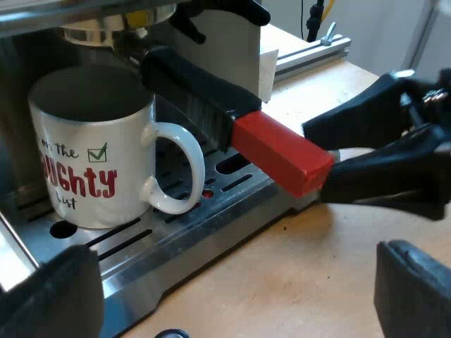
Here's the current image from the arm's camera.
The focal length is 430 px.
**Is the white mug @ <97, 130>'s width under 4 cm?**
Nope.

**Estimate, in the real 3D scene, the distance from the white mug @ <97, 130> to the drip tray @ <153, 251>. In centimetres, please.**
Approx. 9.9 cm.

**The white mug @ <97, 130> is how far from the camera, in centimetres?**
Approx. 26.5 cm.

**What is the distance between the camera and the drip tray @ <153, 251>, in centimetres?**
Approx. 31.3 cm.

